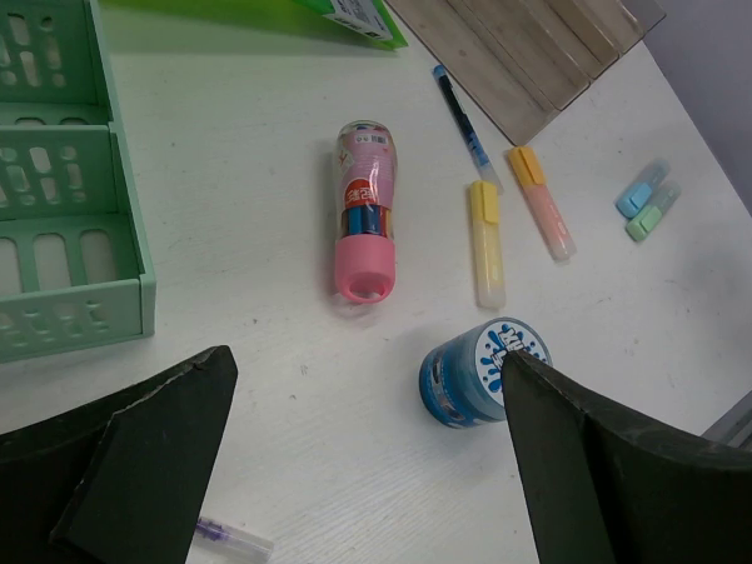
Query: Which side of the frame, right or left, holds the orange-capped pink highlighter at [524, 163]?
Result: right
Query: If the image is read out row by row starting from the top, is the orange-capped pink highlighter at [524, 163] reached before the yellow highlighter at [491, 294]?
Result: yes
